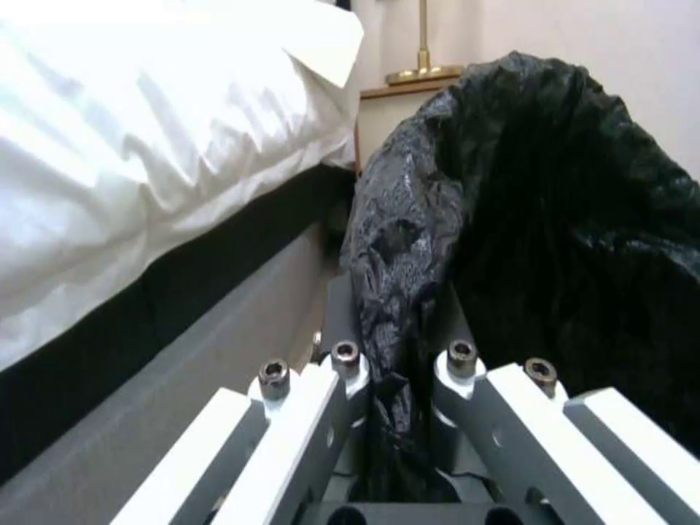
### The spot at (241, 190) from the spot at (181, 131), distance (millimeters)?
139 millimeters

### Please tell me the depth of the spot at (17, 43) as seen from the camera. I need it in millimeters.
291 millimeters

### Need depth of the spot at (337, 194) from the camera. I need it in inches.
43.0 inches

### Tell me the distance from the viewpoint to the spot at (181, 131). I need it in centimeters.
44.0 centimeters

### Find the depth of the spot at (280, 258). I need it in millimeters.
792 millimeters

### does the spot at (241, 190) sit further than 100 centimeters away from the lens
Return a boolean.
false

